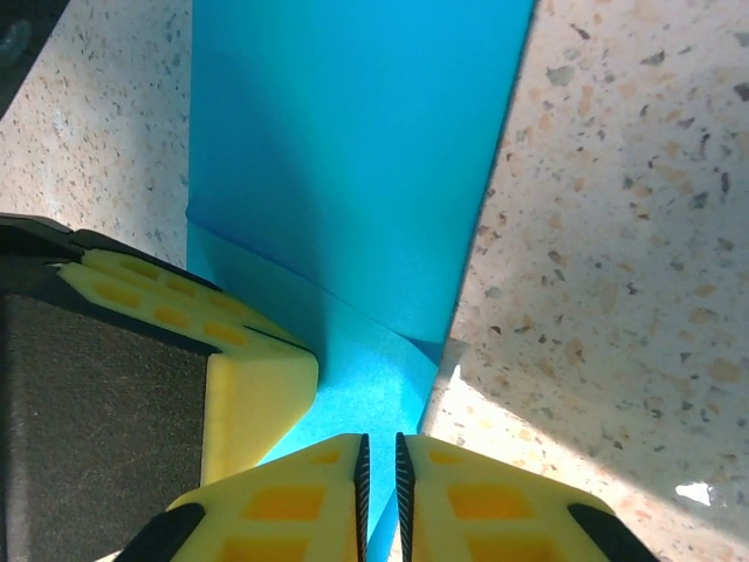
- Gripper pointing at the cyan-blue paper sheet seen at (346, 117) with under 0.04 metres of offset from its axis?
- no
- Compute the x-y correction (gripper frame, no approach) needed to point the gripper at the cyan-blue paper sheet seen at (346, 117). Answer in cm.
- left by 0.8 centimetres and up by 6.0 centimetres
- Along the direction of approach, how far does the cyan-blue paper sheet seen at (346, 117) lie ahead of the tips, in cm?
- 4.6 centimetres
